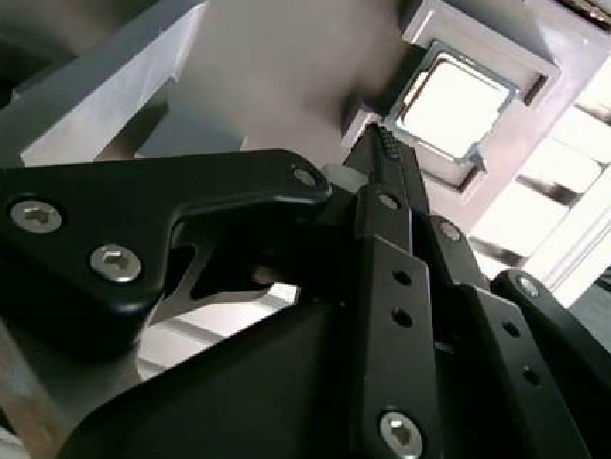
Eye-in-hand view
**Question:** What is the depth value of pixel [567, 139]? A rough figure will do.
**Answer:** 9 inches

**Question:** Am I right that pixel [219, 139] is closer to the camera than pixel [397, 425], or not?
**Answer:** Nope

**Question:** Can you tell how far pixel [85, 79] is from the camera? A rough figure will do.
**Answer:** 5 inches

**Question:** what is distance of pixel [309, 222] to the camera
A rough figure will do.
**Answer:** 4 inches

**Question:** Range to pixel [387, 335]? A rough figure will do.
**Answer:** 3 inches

